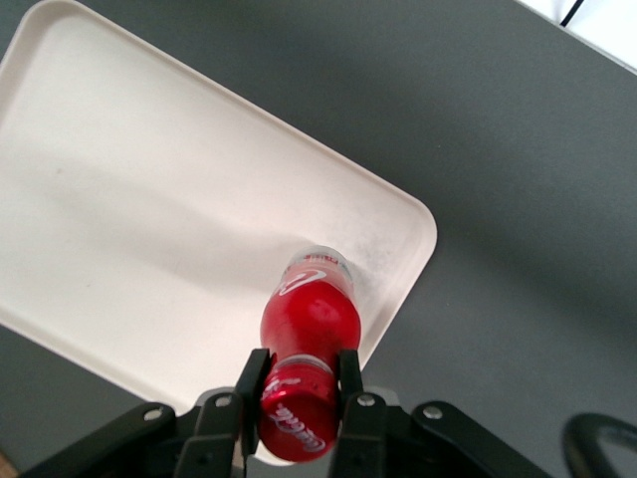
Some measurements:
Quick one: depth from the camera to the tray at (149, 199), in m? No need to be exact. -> 0.33 meters
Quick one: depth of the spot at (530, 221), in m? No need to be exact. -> 0.34 meters
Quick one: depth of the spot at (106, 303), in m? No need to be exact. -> 0.33 meters
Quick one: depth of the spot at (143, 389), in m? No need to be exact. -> 0.34 meters
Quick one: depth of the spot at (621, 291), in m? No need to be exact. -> 0.35 meters
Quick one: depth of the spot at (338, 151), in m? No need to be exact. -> 0.33 meters
